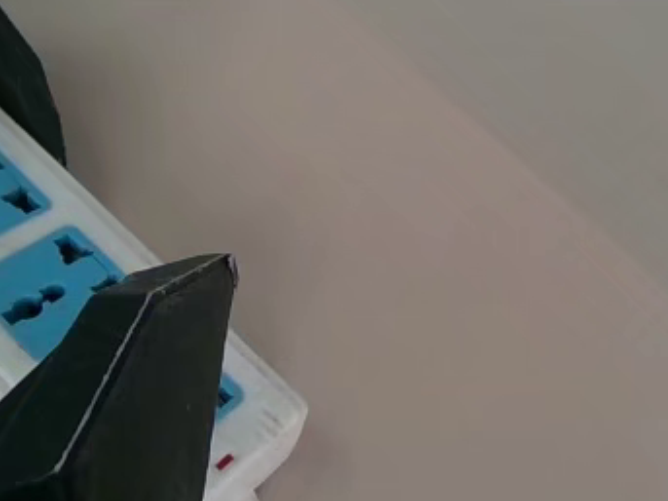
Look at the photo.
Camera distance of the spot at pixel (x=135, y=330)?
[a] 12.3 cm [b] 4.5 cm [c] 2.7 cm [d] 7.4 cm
d
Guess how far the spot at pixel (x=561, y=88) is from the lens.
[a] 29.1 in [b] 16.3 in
b
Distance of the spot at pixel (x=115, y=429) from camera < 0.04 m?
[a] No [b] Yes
a
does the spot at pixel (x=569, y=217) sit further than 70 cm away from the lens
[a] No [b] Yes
a
